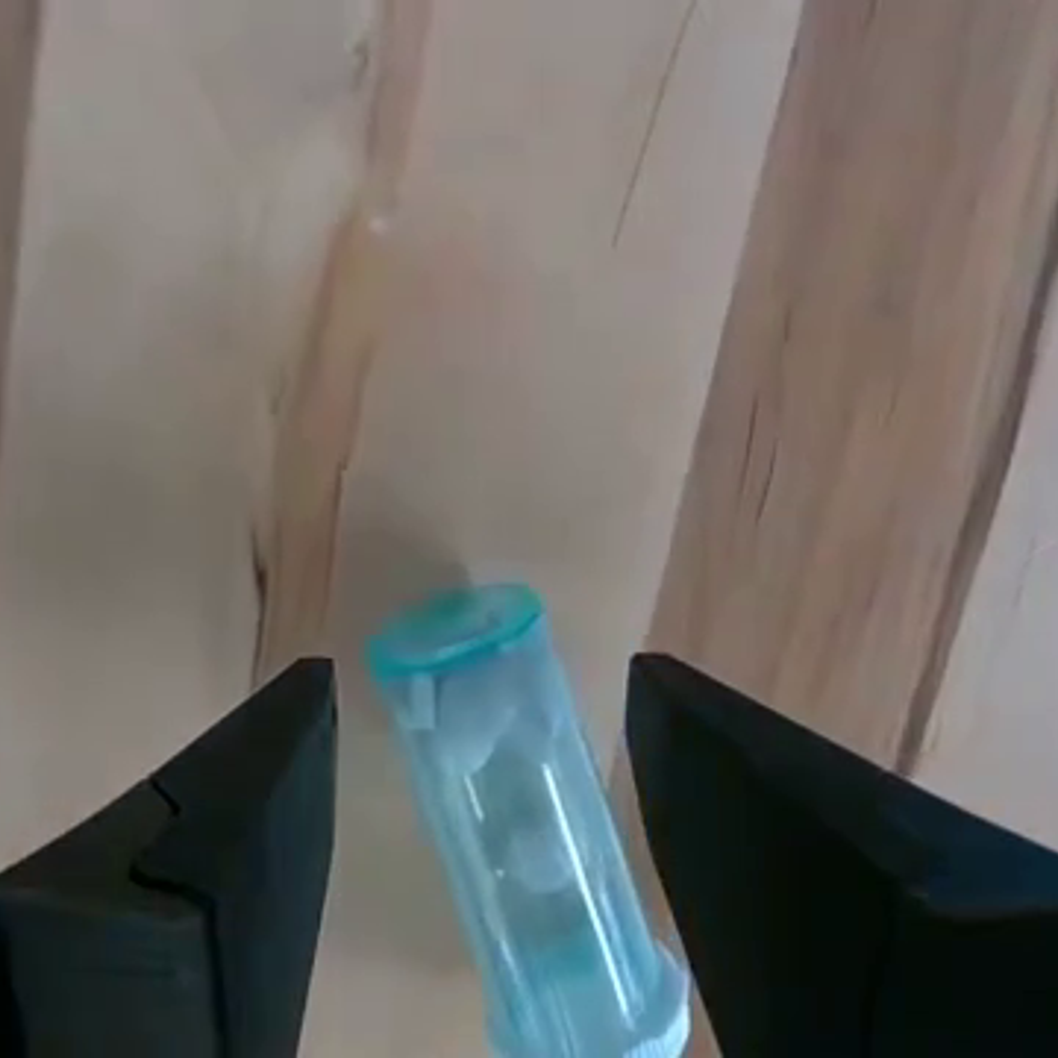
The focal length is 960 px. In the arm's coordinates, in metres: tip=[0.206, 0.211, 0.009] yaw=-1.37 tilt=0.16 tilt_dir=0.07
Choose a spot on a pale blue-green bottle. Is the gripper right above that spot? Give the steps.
Pale blue-green bottle: pixel (515, 824)
Going straight down, the gripper lands at: (489, 664)
Offset right in the picture ≈ 0.004 m
Offset up in the picture ≈ -0.022 m
Picture right, in the arm's axes = (cos(yaw), sin(yaw)) = (cos(-1.37), sin(-1.37)) = (0.199, -0.980)
Picture up, in the arm's axes = (-sin(yaw), cos(yaw)) = (0.980, 0.199)
Move = offset right · picture right + offset up · picture up = 0.004 · (0.199, -0.980) + (-0.022) · (0.980, 0.199) = (-0.021, -0.008) m
New position = tip + move = (0.206, 0.211) + (-0.021, -0.008) = (0.185, 0.203) m
Length of the move = √((-0.021)² + (-0.008)²) = 0.022 m
Lined up (within 0.02 m)? 0.022 ≥ 0.02, so no
